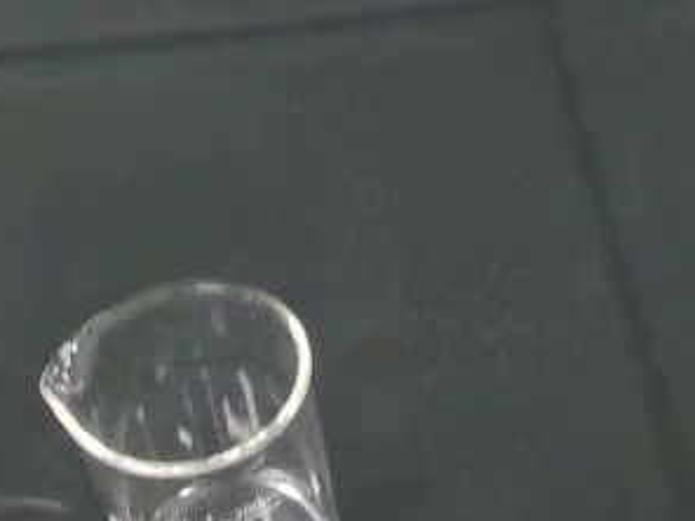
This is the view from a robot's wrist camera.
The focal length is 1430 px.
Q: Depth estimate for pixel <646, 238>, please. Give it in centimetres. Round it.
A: 54 cm
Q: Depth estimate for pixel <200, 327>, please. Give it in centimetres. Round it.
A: 42 cm
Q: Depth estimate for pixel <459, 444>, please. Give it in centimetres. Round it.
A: 47 cm
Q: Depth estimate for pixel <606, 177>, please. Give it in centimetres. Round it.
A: 56 cm
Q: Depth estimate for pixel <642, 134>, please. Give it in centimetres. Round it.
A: 58 cm
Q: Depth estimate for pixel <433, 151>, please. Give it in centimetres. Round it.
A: 58 cm
